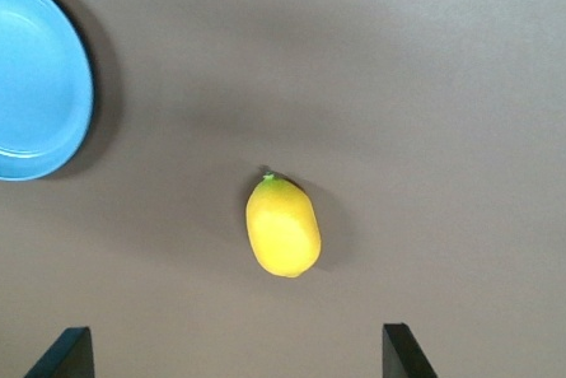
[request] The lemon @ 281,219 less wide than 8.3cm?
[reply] yes
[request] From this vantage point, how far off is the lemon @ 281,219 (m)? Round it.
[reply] About 0.40m.
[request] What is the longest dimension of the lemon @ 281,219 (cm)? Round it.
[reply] Best guess, 9cm.
